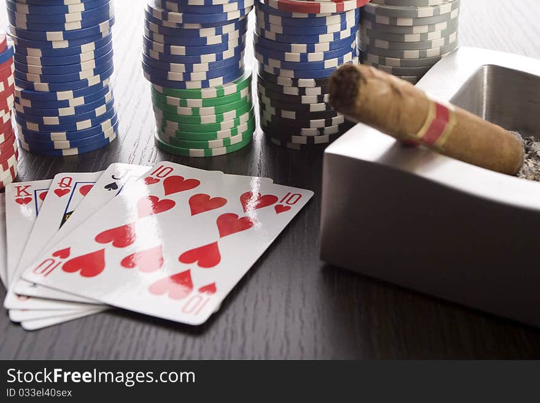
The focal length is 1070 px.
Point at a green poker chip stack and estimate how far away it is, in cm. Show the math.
Position in the image: (205, 118)
Edges: (156, 124), (254, 112)
Span in pixels = √((254 - 156)² + (124 - 112)²) = 99 px
Physical span ≈ 4.2 cm
Distance = focal length · physical span / span in pixels = 1070 · 4.2 / 99 = 45.4 cm
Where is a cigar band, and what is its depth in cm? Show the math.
Position in the image: (437, 125)
Edges: (428, 146), (448, 103)
Span in pixels = √((448 - 428)² + (146 - 103)²) = 47 px
Physical span ≈ 1.5 cm
Distance = focal length · physical span / span in pixels = 1070 · 1.5 / 47 = 34.1 cm
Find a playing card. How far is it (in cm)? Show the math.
Position in the image: (170, 243)
Edges: (28, 280), (310, 196)
Span in pixels = √((310 - 28)² + (280 - 196)²) = 294 px
Physical span ≈ 10.6 cm
Distance = focal length · physical span / span in pixels = 1070 · 10.6 / 294 = 38.6 cm
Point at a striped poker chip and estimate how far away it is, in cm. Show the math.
Position in the image: (63, 34)
Edges: (11, 32), (111, 27)
Span in pixels = √((111 - 11)² + (32 - 27)²) = 100 px
Physical span ≈ 4.0 cm
Distance = focal length · physical span / span in pixels = 1070 · 4.0 / 100 = 42.8 cm
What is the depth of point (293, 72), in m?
0.440
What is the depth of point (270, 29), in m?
0.435
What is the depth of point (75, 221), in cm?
40.1
